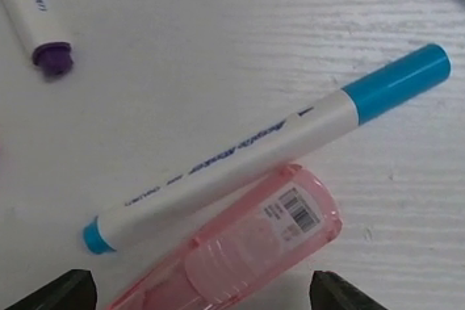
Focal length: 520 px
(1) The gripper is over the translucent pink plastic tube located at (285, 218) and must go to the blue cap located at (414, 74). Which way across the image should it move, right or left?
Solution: right
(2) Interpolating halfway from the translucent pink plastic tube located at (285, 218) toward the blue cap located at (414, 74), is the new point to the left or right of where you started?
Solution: right
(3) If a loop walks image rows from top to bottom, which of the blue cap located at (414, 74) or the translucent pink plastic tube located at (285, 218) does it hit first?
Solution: the blue cap
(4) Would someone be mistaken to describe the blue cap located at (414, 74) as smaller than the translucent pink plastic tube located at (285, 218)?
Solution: no
